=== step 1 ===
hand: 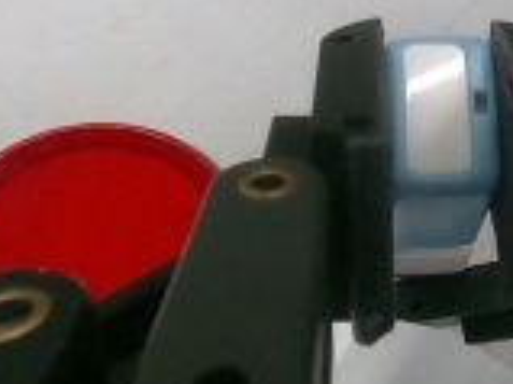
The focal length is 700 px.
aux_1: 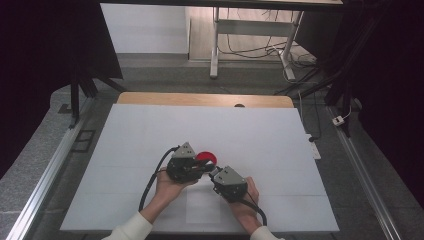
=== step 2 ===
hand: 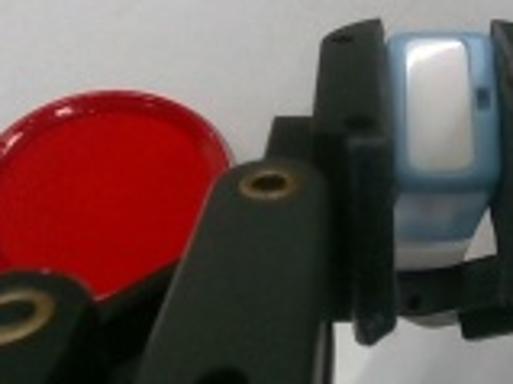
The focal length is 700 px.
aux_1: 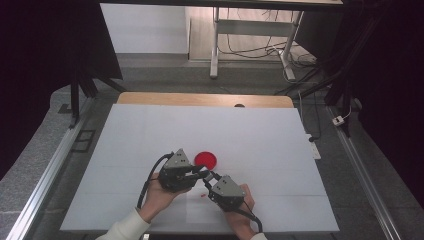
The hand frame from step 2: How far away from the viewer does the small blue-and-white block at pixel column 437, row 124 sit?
About 99 mm
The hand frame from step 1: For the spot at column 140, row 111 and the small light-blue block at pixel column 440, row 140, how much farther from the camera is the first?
About 133 mm
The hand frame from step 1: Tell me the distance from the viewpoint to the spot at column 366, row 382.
About 187 mm
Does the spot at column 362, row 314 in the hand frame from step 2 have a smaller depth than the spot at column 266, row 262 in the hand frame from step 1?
No
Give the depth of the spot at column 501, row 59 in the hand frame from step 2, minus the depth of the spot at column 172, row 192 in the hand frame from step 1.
-102 mm
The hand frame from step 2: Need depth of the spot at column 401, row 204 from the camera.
About 102 mm
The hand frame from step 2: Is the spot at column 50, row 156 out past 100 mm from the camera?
Yes
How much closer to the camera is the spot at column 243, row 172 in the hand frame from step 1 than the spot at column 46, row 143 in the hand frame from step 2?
148 mm
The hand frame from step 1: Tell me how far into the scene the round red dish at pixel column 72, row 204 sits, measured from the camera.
About 197 mm
